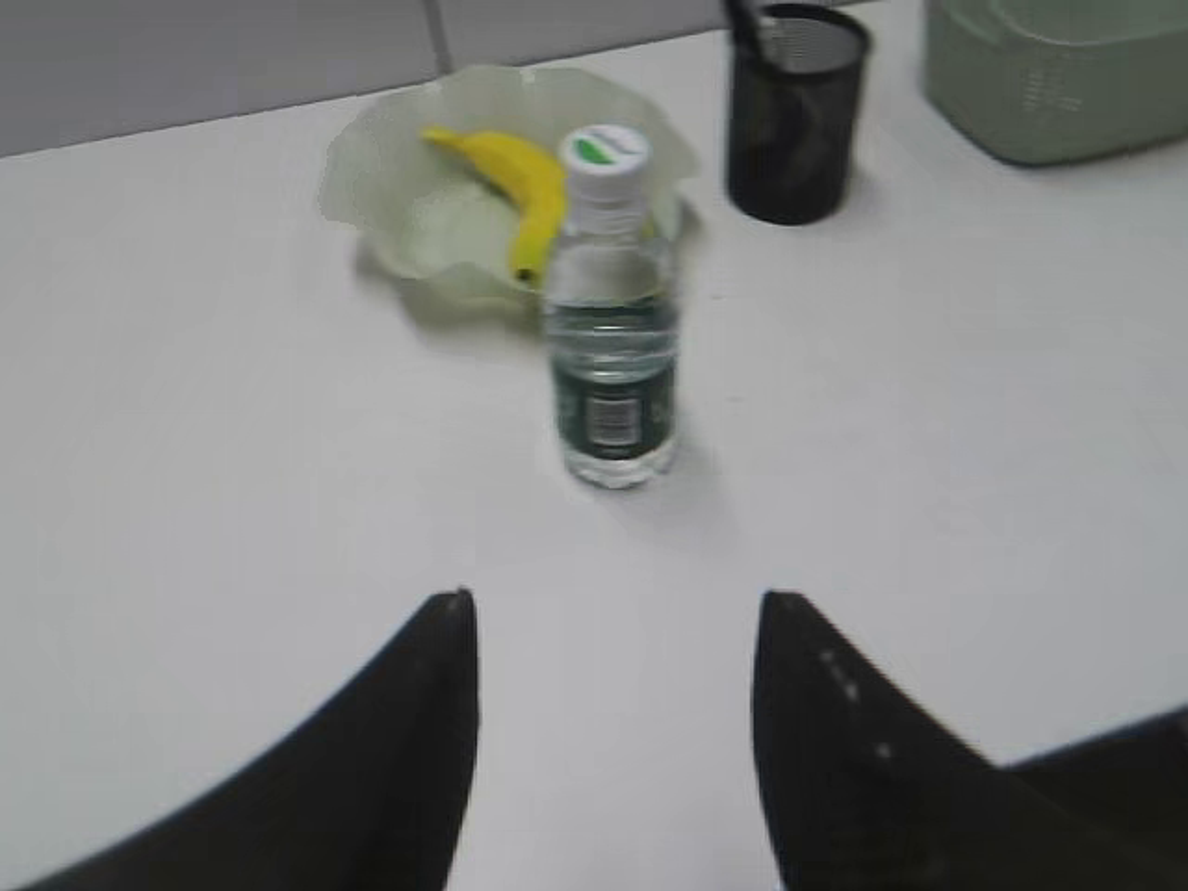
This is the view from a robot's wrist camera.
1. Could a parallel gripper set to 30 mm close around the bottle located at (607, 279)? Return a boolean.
false
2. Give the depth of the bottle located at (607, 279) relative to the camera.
13.6 in
